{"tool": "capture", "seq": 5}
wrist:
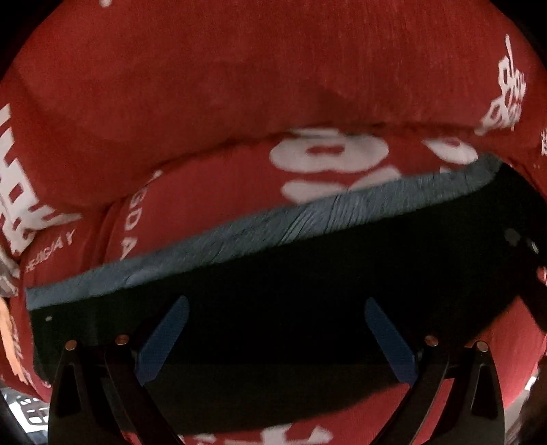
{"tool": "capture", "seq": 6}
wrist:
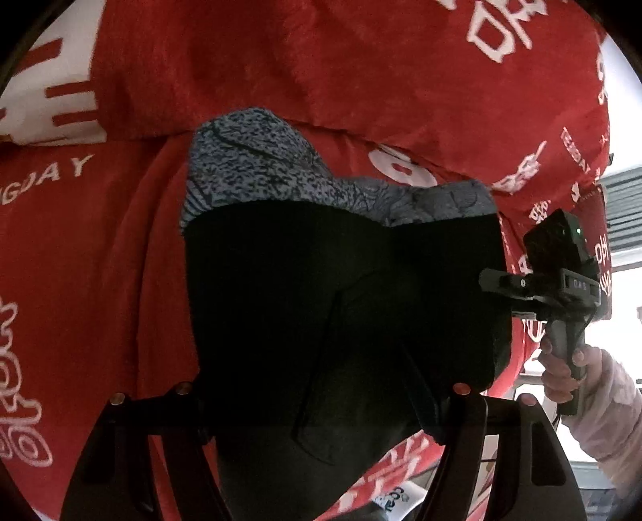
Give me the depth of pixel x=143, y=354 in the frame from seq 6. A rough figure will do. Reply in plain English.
Maybe 16 cm.
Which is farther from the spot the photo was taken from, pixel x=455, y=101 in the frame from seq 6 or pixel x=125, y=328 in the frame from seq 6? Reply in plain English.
Pixel x=455, y=101 in the frame from seq 6 sits farther back.
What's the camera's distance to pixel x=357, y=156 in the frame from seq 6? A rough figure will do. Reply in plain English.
Close to 31 cm.
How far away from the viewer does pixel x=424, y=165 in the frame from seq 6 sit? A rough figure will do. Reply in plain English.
I'd say 37 cm.
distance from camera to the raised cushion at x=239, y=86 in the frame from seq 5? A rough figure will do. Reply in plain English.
About 14 cm.
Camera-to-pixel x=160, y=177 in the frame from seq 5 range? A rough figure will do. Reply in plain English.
About 25 cm.
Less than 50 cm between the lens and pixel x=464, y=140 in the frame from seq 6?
Yes
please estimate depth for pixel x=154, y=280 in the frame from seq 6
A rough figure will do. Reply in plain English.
That's 18 cm.
